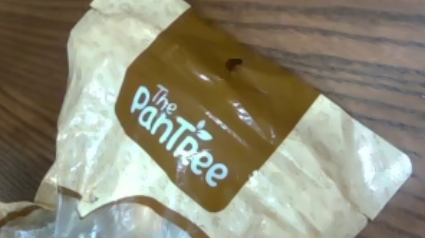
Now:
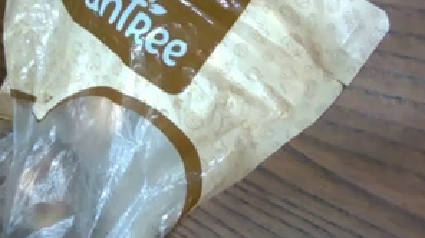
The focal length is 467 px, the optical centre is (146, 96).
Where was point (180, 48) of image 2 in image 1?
[221, 171]
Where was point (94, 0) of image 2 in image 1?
[147, 120]
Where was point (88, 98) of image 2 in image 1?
[132, 204]
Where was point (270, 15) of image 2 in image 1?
[304, 149]
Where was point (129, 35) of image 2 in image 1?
[177, 155]
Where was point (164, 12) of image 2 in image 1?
[210, 138]
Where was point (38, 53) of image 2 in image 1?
[87, 155]
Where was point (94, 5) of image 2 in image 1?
[146, 123]
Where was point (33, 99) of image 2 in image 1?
[78, 197]
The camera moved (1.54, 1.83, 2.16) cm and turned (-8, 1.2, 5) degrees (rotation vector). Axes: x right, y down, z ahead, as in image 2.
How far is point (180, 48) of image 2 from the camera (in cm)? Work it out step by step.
Same point in image 1: (221, 171)
Lens distortion: small
With the camera's turn undone = (221, 171) rotated by (8, -1.2, -5) degrees = (214, 99)
Shift in y = 99 - 48 = 51 px
Pixels from centre = 99 - 96 = 3 px
Depth = (focal length * move down - pixels from centre * move ahead) / shift = (467 * 1.83 - 3 * 2.16) / 51 = (854.61 - 6.48) / 51 = 848.13 / 51 = 16.6 cm
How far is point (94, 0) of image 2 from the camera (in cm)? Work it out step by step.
Same point in image 1: (147, 120)
Lens distortion: small
With the camera's turn undone = (147, 120) rotated by (8, -1.2, -5) degrees = (136, 55)
Shift in y = 55 - 0 = 55 px
Pixels from centre = 55 - 96 = -41 px
Depth = (focal length * move down - pixels from centre * move ahead) / shift = (467 * 1.83 - (-41) * 2.16) / 55 = (854.61 - (-88.56)) / 55 = 943.17 / 55 = 17.1 cm
